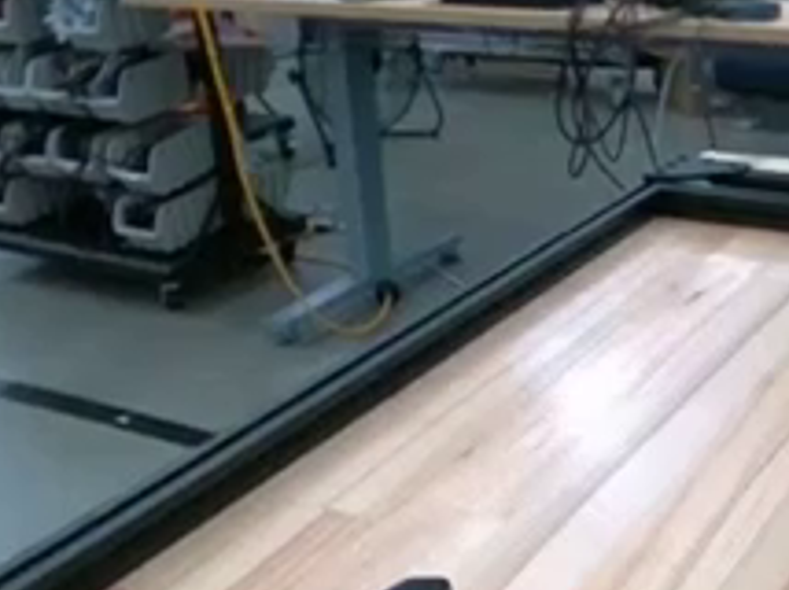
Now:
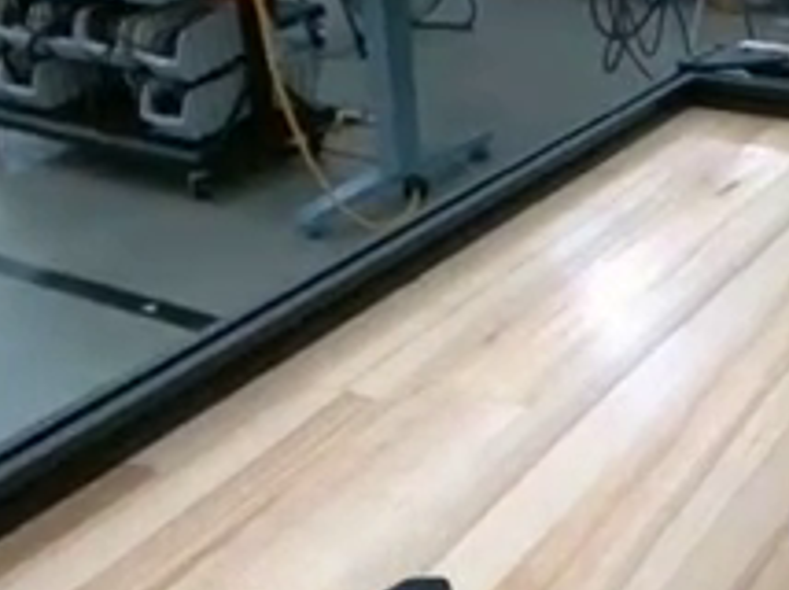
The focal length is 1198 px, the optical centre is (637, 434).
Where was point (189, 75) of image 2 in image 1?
[162, 189]
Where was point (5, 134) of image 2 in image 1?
out of view
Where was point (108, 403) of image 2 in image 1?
[93, 530]
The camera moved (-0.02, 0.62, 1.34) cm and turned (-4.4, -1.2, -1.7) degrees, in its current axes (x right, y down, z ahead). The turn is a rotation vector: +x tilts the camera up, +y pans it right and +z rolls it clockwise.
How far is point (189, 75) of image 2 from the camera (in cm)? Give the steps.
Match in image 1: (162, 189)
Lens distortion: small
With the camera's turn undone = (162, 189) rotated by (4.4, 1.2, 1.7) degrees = (191, 80)
Parallax in y = 80 - 75 = 5 px, too small to triangulate
Estimated depth: about 282.2 cm
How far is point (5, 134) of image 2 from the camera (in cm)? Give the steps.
Match in image 1: out of view, so can't triangulate
Estimated depth: about 315.4 cm
